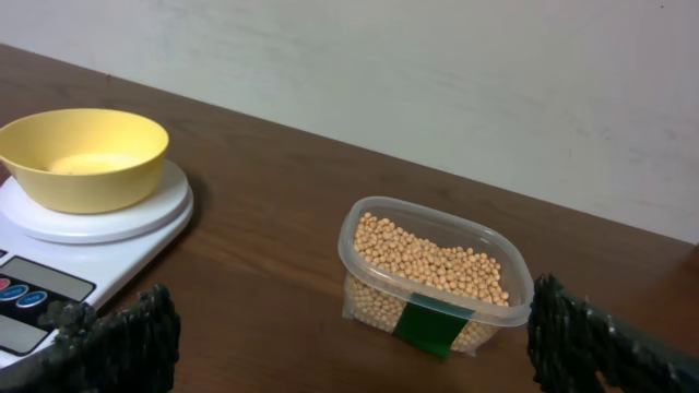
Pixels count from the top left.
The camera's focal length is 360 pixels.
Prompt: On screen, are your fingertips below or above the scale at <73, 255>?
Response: The fingertips appear below the scale at <73, 255> in the 2D image.

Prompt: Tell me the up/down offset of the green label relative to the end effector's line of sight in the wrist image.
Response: Approximately 13.8 cm down.

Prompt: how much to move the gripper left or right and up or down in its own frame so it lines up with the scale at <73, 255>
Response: It's 20.8 cm to the left and 8.2 cm down in the gripper's frame.

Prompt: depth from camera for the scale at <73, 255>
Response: Looks like 26.6 cm.

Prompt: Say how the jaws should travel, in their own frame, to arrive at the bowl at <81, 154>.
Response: The TCP reaches the bowl at <81, 154> after a tool-frame translation of 25.2 cm to the left, 3.2 cm down and 24.3 cm forward.

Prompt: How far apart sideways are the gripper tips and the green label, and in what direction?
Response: Probably 6.3 cm to the right.

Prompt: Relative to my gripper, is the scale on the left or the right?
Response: Hmm, left.

